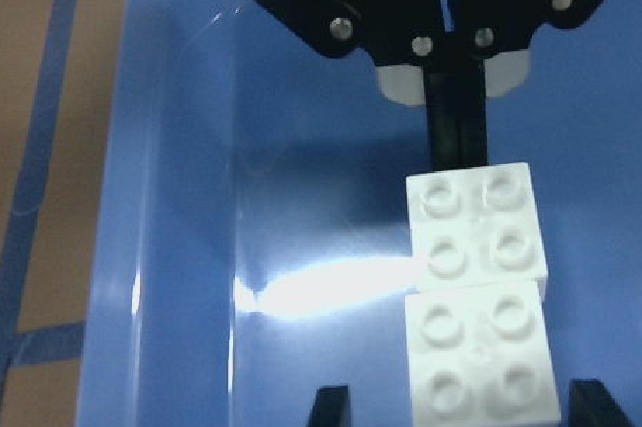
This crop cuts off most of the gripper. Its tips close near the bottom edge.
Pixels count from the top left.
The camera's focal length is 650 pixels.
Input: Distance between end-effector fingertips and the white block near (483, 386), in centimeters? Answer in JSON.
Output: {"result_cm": 2}
